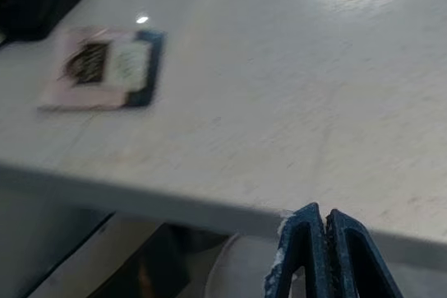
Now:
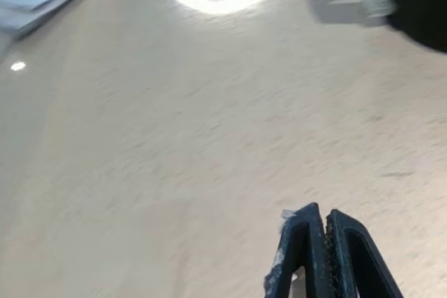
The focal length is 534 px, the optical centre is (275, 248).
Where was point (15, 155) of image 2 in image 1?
[188, 23]
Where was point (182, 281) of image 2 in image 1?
[325, 146]
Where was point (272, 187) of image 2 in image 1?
[420, 85]
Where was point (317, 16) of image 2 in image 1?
out of view
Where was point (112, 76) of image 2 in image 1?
out of view
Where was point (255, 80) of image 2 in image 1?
out of view
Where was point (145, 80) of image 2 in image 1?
out of view
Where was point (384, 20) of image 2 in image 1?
out of view
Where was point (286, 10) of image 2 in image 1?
out of view
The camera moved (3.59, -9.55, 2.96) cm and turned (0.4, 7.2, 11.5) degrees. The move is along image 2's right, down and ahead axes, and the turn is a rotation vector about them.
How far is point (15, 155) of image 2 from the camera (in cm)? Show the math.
Same point in image 1: (188, 23)
Lens distortion: small
Without the rotation = (188, 23) rotated by (-0.4, -7.2, -11.5) degrees = (73, 49)
Disparity in y = 49 - 155 = -106 px
Pixels from centre = 49 - 248 = -199 px
Depth = (focal length * move down - pixels from centre * move ahead) / disparity = (534 * (-9.55) - (-199) * 2.96) / (-106) = (-5099.7 - (-589.04)) / (-106) = -4510.66 / (-106) = 42.6 cm
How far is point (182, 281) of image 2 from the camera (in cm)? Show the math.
Same point in image 1: (325, 146)
Lens distortion: small
Without the rotation = (325, 146) rotated by (-0.4, -7.2, -11.5) degrees = (237, 149)
Disparity in y = 149 - 281 = -132 px
Pixels from centre = 149 - 248 = -99 px
Depth = (focal length * move down - pixels from centre * move ahead) / disparity = (534 * (-9.55) - (-99) * 2.96) / (-132) = (-5099.7 - (-293.04)) / (-132) = -4806.66 / (-132) = 36.4 cm
